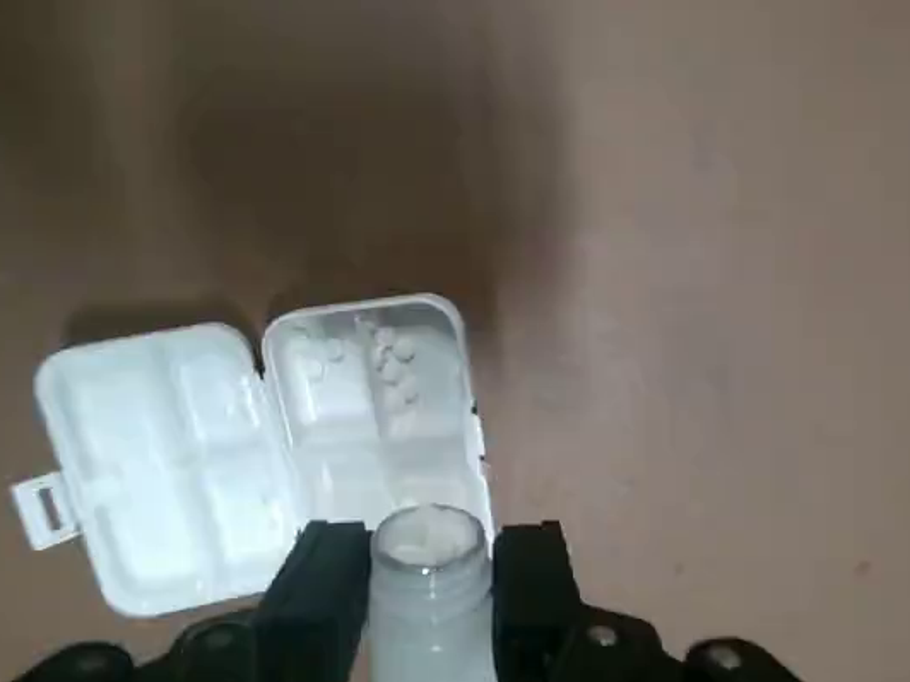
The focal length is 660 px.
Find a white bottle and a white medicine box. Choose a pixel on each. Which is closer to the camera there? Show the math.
White bottle: pixel (430, 607), depth ≈ 12.9 cm
White medicine box: pixel (199, 458), depth ≈ 25.2 cm
Compare the depths: 12.9 < 25.2
Closer to the camera: white bottle
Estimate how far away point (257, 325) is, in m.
0.25
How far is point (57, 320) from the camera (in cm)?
25.3
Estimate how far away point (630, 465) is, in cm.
26.8
